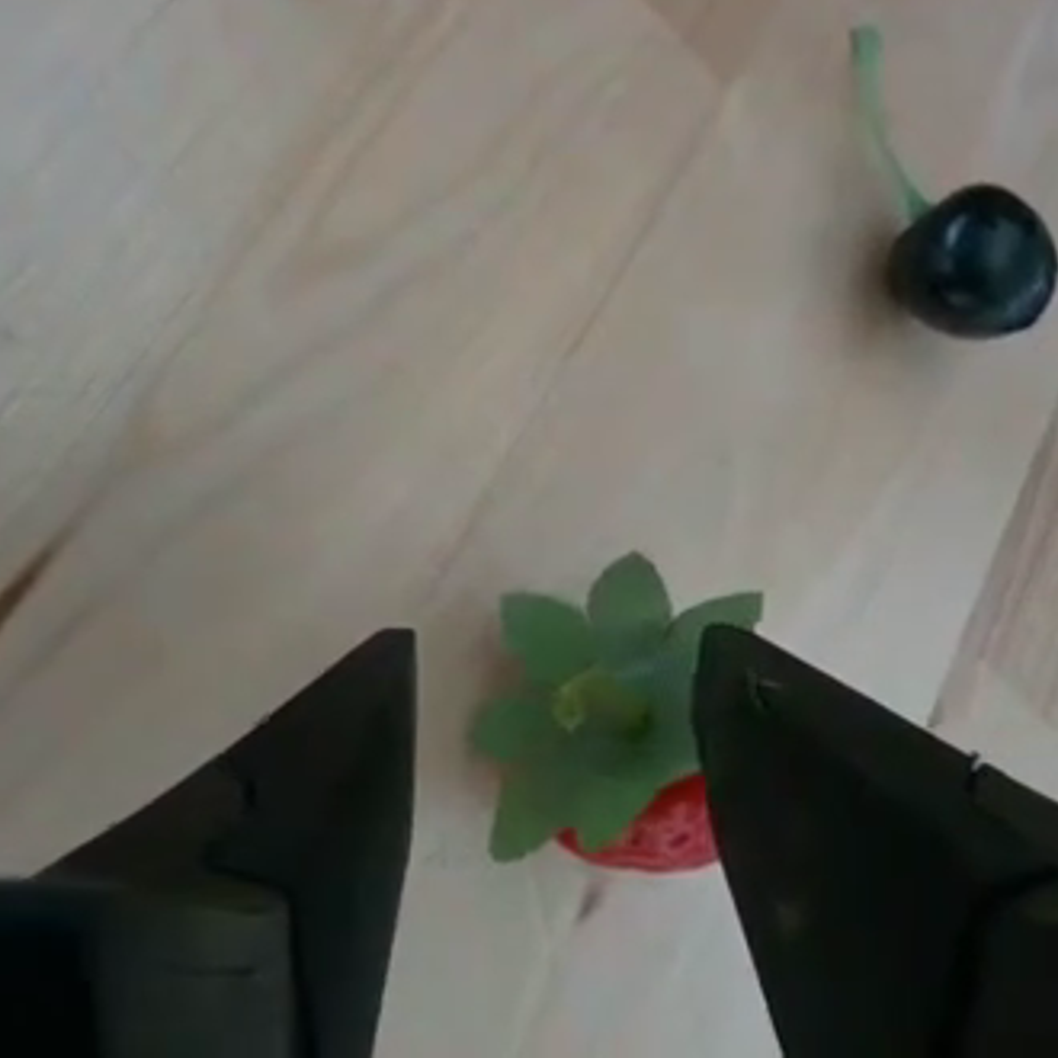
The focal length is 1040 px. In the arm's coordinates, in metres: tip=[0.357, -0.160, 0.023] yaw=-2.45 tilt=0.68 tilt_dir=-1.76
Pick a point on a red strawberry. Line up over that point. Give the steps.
Red strawberry: at (668, 844)
Where the gripper would land: (416, 657)
Offset right in the image ≈ 0.023 m
Offset up in the image ≈ -0.022 m
Image right, in the arm's axes = (cos(yaw), sin(yaw)) = (cos(-2.45), sin(-2.45)) = (-0.770, -0.638)
Image up, in the arm's axes = (-sin(yaw), cos(yaw)) = (0.638, -0.770)
Move = offset right * image right + offset up * image up = 0.023 * (-0.770, -0.638) + (-0.022) * (0.638, -0.770) = (-0.032, 0.002) m
New position = tip + move = (0.357, -0.160) + (-0.032, 0.002) = (0.325, -0.158) m
Distance to move = sqrt((-0.032)^2 + 0.002^2) = 0.032 m
Lined up to begin with (within 0.02 m)? 0.032 >= 0.02, so no
